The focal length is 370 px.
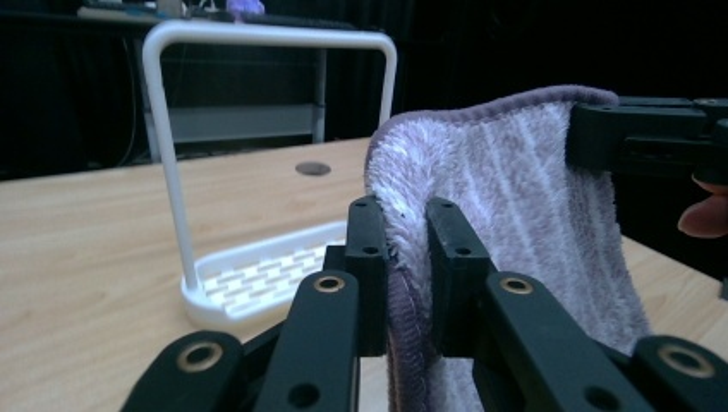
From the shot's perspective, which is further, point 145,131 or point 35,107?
point 145,131

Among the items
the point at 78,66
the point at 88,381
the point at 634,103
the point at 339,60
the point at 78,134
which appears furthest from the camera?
the point at 339,60

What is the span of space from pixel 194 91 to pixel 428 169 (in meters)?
1.87

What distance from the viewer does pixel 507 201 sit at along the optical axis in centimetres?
13.1

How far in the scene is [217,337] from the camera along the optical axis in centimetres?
5.8

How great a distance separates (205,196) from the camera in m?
0.43

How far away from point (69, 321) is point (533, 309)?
0.31 m

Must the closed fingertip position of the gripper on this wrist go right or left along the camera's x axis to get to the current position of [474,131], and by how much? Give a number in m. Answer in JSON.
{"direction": "right", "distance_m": 0.029}

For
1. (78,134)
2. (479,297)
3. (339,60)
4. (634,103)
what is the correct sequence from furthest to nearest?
(339,60), (78,134), (634,103), (479,297)

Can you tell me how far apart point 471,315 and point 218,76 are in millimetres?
1916

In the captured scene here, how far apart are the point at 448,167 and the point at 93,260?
1.069 feet

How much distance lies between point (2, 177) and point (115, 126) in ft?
1.52

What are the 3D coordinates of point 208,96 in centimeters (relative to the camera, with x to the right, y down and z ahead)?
(-73.6, -51.7, 175.4)

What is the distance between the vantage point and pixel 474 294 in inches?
2.90

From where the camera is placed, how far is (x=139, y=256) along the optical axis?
0.32m

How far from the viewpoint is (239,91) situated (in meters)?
1.81

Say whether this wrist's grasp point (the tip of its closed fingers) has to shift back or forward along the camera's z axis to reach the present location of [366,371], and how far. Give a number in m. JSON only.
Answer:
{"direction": "forward", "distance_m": 0.131}

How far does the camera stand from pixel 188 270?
0.25 m

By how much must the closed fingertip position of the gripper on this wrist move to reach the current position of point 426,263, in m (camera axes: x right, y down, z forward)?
(0.005, 0.006, -0.025)

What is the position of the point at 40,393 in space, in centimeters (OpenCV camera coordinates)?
(-18.4, 10.6, 21.0)

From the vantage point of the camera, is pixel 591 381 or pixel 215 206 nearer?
pixel 591 381

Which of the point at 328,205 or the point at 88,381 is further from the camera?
the point at 328,205

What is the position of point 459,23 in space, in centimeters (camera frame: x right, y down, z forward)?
(35.1, -68.0, 137.6)

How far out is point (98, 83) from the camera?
5.383ft

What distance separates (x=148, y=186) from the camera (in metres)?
0.44

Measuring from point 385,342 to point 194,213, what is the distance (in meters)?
0.36

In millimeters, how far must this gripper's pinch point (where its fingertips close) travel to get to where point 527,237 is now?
50
